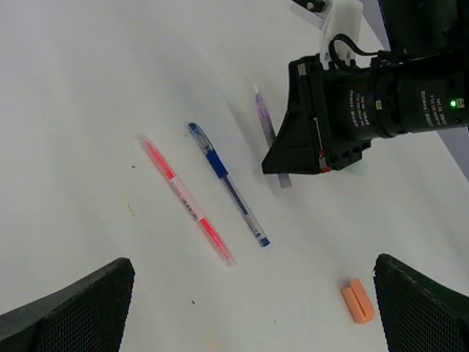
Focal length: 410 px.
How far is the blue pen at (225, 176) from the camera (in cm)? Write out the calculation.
Actual size: about 15.1 cm
Edges: (192, 123), (267, 245)
Size in the image = sqrt((267 - 192)^2 + (245 - 123)^2) = 143 px
Distance from the camera = focal length * actual size / size in the image = 410 * 15.1 / 143 = 43.3 cm
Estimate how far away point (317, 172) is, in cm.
37.0
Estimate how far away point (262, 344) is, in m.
0.370
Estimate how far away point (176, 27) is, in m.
0.499
